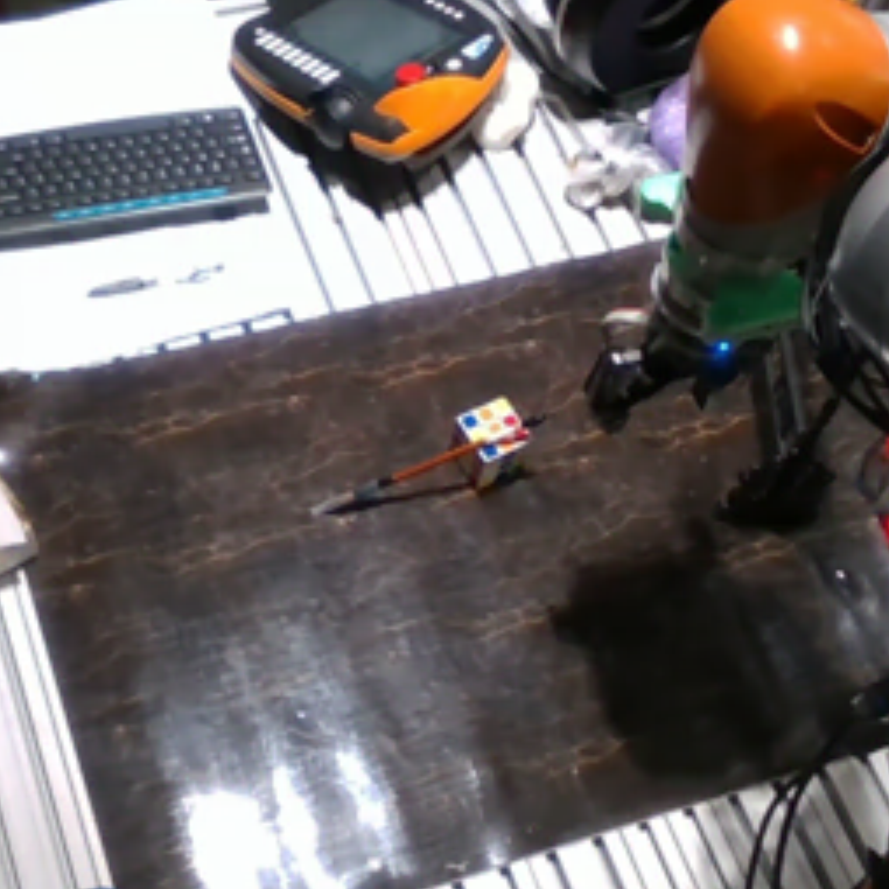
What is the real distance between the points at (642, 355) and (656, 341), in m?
0.02
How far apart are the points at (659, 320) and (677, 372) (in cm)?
5.7
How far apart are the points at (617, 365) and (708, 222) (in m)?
0.18
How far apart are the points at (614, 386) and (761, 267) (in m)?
0.19
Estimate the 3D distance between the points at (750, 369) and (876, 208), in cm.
43.0
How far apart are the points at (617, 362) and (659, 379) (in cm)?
4.5
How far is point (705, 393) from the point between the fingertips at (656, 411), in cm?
4.4
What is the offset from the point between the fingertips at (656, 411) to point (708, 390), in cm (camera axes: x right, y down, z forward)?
4.3, -1.7, -0.7
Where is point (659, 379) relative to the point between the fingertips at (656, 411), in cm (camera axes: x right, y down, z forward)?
-1.0, -1.5, -8.4
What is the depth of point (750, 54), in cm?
95.1
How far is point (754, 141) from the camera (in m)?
0.97
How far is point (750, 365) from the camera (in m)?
1.29
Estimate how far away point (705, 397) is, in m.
1.34
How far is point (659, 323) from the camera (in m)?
1.20
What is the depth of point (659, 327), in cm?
120.6
